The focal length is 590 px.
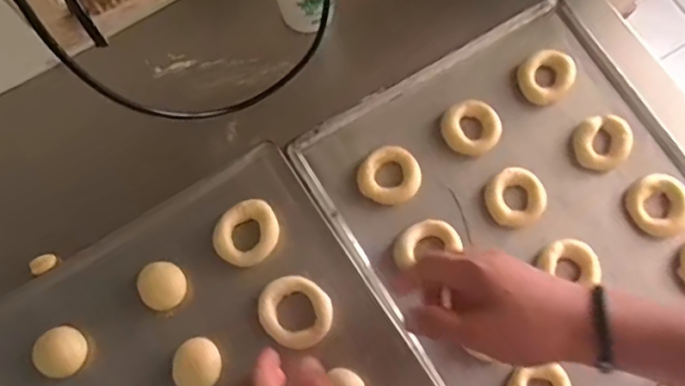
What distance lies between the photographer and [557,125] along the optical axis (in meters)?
0.588

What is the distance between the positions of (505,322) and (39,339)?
387 mm

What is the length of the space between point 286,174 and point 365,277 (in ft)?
0.406

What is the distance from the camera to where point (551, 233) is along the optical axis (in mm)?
545

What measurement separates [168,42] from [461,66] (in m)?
0.301

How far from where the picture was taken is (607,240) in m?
0.557

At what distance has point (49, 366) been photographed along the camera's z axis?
50.4 cm

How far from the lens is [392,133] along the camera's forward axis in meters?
0.584

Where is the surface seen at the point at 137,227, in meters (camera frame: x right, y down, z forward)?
(-0.194, 0.033, 0.559)

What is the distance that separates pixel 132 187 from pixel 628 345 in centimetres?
46.7

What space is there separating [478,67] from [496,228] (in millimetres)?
165

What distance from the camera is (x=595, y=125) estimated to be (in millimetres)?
568

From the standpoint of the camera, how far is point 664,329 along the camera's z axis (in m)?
0.373

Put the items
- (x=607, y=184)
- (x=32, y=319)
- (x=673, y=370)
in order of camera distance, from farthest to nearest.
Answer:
(x=607, y=184)
(x=32, y=319)
(x=673, y=370)

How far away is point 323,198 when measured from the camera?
56.2 cm

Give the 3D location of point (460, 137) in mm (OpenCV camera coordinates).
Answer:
(113, -53, 565)

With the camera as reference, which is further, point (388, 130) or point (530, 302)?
point (388, 130)

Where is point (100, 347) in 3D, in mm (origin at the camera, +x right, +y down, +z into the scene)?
(-214, 136, 522)

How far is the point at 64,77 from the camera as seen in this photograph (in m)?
0.582

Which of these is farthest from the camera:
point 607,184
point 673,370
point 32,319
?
point 607,184

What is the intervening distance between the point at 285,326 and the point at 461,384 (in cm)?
16.4

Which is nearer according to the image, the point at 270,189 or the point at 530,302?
the point at 530,302
